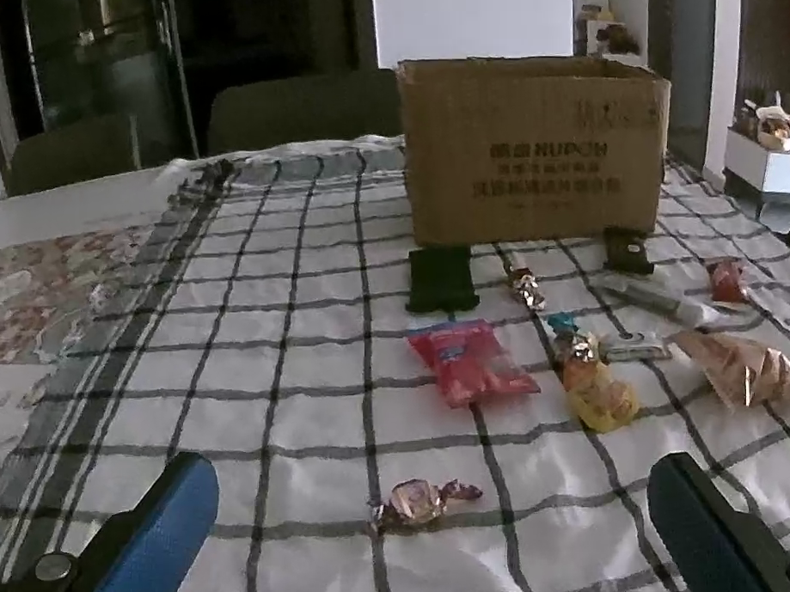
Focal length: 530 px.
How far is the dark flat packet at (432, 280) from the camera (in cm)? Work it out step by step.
Real size ~ 4.9 cm
Endpoints: (409, 280), (473, 280)
Size in the image = 473 - 409 = 64 px
Depth = focal length * real size / size in the image = 530 * 4.9 / 64 = 40.6 cm
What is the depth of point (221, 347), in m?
0.360
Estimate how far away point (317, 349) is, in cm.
35.3
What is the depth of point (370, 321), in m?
0.379
